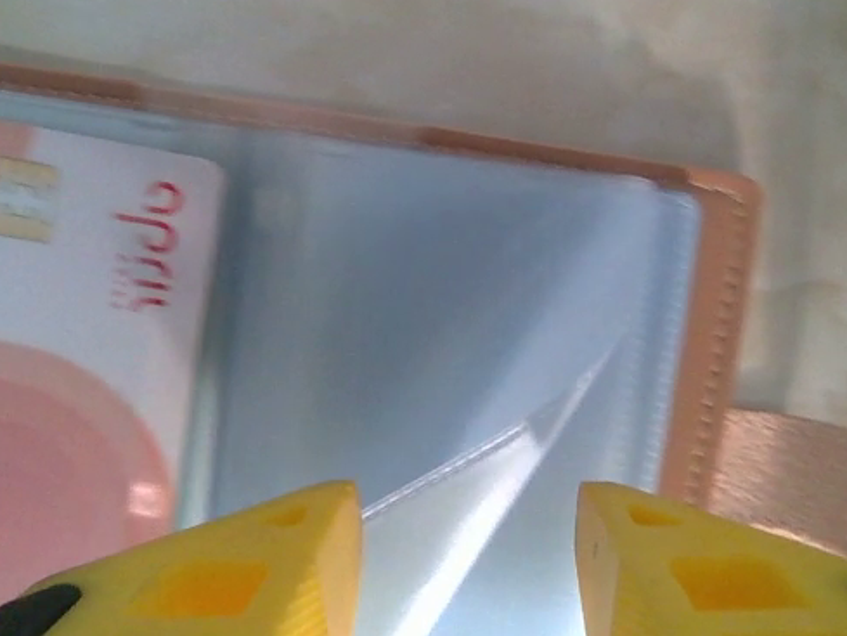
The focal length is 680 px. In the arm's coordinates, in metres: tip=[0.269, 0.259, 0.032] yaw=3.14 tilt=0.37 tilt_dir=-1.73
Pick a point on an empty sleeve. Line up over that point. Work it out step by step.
Empty sleeve: pixel (432, 304)
Going straight down, the gripper lands at: (463, 468)
Error right in the picture: about -0.005 m
Error up in the picture: about 0.028 m
Picture right, in the arm's axes = (cos(yaw), sin(yaw)) = (cos(3.14), sin(3.14)) = (-1.000, 0.002)
Picture up, in the arm's axes = (-sin(yaw), cos(yaw)) = (-0.002, -1.000)
Move = error right * picture right + error up * picture up = -0.005 * (-1.000, 0.002) + 0.028 * (-0.002, -1.000) = (0.005, -0.028) m
New position = tip + move = (0.269, 0.259) + (0.005, -0.028) = (0.274, 0.231) m
Distance to move = sqrt(0.005^2 + (-0.028)^2) = 0.028 m
Already lined up (within 0.02 m)? 0.028 >= 0.02, so no
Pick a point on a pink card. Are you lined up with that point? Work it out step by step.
Pink card: pixel (51, 338)
Going straight down, the gripper lands at: (463, 468)
Error right in the picture: about -0.061 m
Error up in the picture: about 0.024 m
Picture right, in the arm's axes = (cos(yaw), sin(yaw)) = (cos(3.14), sin(3.14)) = (-1.000, 0.002)
Picture up, in the arm's axes = (-sin(yaw), cos(yaw)) = (-0.002, -1.000)
Move = error right * picture right + error up * picture up = -0.061 * (-1.000, 0.002) + 0.024 * (-0.002, -1.000) = (0.061, -0.024) m
New position = tip + move = (0.269, 0.259) + (0.061, -0.024) = (0.330, 0.235) m
Distance to move = sqrt(0.061^2 + (-0.024)^2) = 0.066 m
Lined up (within 0.02 m)? 0.066 >= 0.02, so no
